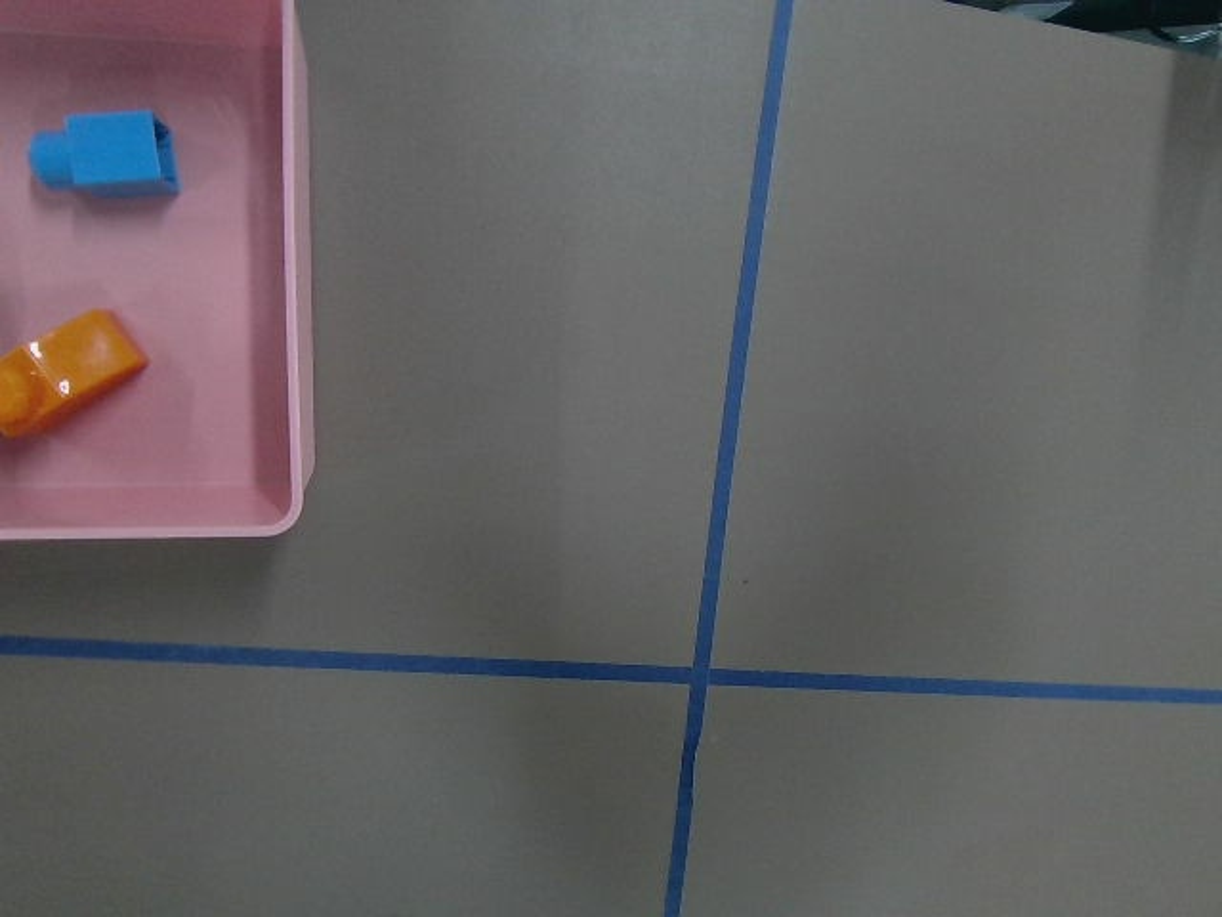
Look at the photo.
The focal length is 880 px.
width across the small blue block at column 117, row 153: 3.7 cm
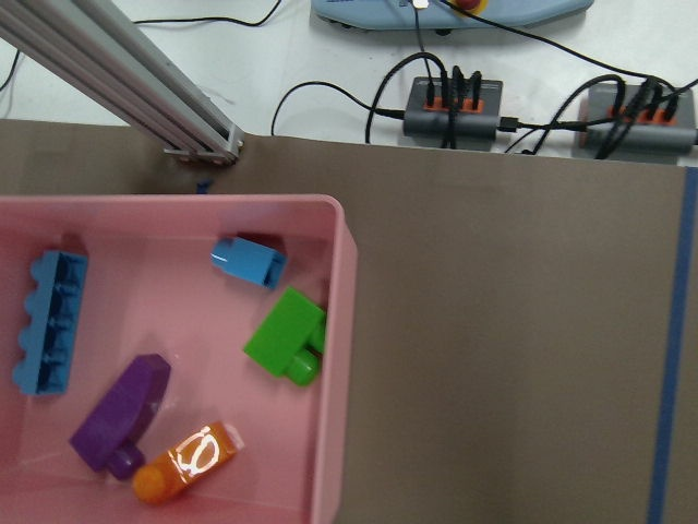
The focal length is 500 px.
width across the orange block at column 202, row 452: 3.2 cm
